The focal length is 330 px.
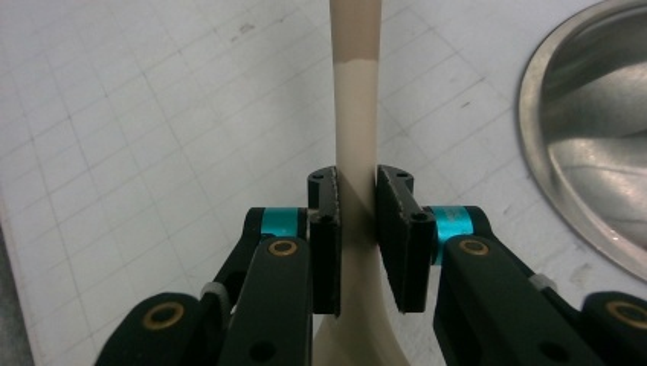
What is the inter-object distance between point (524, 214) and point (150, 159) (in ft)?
0.58

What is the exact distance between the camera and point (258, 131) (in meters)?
0.17

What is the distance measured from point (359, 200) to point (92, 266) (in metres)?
0.14

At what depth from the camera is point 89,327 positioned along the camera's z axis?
0.477 feet

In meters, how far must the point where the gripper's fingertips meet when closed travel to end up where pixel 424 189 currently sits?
0.05

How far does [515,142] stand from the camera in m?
0.15

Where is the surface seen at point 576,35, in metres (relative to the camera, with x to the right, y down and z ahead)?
(0.120, -0.070, 0.157)

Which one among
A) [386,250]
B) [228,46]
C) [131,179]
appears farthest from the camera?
[228,46]

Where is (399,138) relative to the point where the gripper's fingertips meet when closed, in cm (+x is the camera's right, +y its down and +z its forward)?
(2.6, -2.7, 4.3)

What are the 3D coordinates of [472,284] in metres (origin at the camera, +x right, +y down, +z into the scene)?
(0.026, 0.018, 0.057)

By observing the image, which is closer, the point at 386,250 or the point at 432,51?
the point at 386,250

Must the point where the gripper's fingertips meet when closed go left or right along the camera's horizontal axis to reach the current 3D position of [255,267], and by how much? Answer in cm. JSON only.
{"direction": "left", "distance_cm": 2.2}

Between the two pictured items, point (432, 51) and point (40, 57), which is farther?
point (40, 57)

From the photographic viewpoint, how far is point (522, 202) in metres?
0.14

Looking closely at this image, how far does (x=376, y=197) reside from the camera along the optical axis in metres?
0.10

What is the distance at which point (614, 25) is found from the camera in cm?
15.5

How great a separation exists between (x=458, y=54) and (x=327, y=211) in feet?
0.43

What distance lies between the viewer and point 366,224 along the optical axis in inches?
4.00

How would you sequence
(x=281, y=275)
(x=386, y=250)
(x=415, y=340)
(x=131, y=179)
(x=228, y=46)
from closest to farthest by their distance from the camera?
(x=281, y=275) → (x=386, y=250) → (x=415, y=340) → (x=131, y=179) → (x=228, y=46)

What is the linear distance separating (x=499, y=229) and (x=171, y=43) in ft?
0.66

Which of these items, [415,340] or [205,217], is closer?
[415,340]

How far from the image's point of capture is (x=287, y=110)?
168 millimetres

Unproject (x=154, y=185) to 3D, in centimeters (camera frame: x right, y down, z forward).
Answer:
(-8.4, 0.2, 16.4)

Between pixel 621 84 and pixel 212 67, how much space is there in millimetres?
196

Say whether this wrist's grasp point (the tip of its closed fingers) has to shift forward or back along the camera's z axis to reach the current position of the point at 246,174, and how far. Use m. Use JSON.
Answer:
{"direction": "forward", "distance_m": 0.047}

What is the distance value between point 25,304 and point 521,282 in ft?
0.66

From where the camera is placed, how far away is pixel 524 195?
0.14 m
